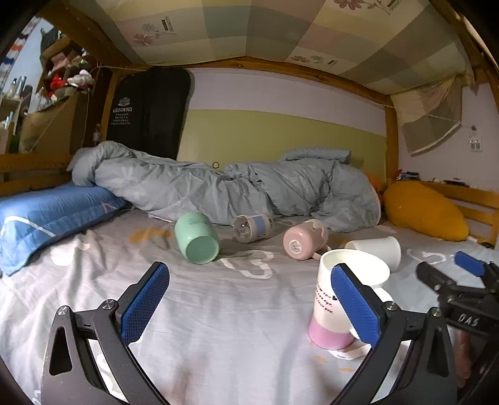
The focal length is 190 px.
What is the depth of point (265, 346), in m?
0.167
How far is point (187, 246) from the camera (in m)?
0.347
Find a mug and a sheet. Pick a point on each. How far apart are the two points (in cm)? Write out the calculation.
Mug: pixel (196, 236), depth ~ 35.1 cm
Sheet: pixel (226, 336), depth ~ 17.7 cm
Difference in the image plane ~ 11.5 cm
Depth difference = 35.1 - 17.7 = 17.4 cm
Total distance = sqrt(difference in the image plane**2 + depth difference**2) = sqrt(11.5**2 + 17.4**2) = 20.9 cm
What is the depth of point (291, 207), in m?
0.775
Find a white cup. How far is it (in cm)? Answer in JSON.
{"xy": [385, 248], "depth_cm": 30.4}
